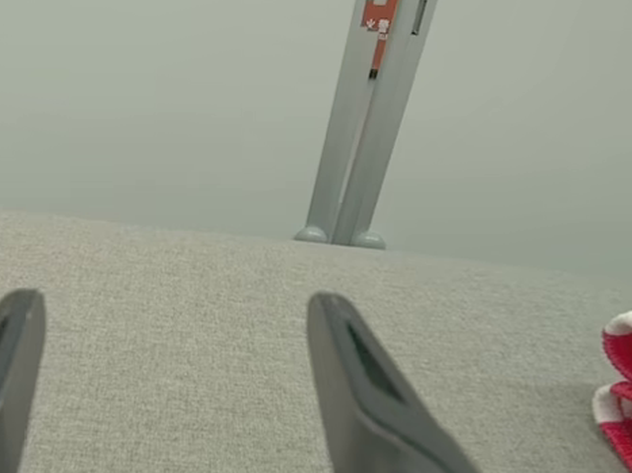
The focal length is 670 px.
> From the camera, how far is the spot at pixel (533,156)? [centimetres] Just the number.
81.4
> How far back from the lens is the spot at pixel (149,104)? [centimetres] Just the number.
70.3
> i need the depth for the spot at pixel (624,266)
[centimetres] Just the number.
90.2
> ok so the spot at pixel (106,418) and the spot at pixel (447,345), which one is further away from the camera in this shot
spot at pixel (447,345)
> From the camera, how far is the spot at pixel (330,115)? [centimetres] Just the number.
74.9
> How far is the spot at pixel (447,345) from the spot at pixel (330,115)? [centimetres] Just the number.
42.6
